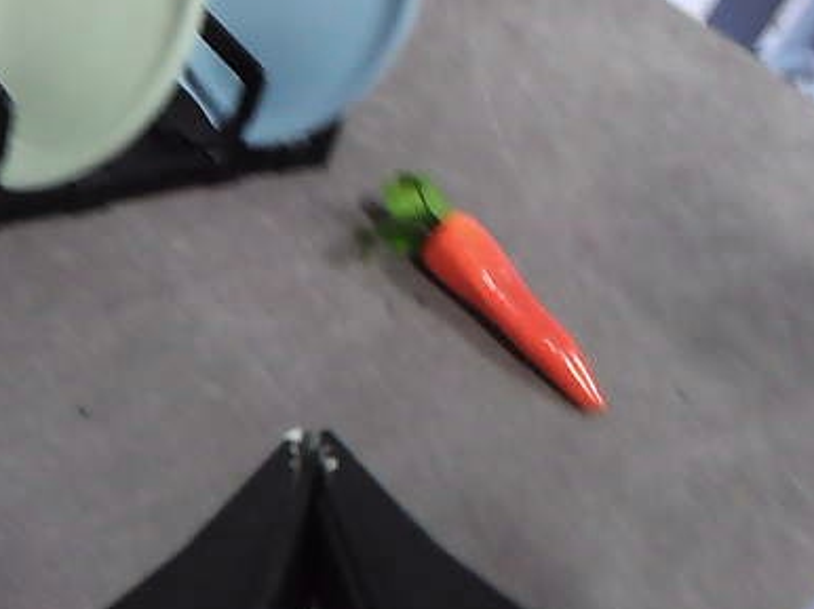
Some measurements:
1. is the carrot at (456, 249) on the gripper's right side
yes
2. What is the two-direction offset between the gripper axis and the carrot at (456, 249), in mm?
Shift 86 mm to the right and 113 mm down.
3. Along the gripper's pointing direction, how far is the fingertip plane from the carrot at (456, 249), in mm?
417 mm ahead.
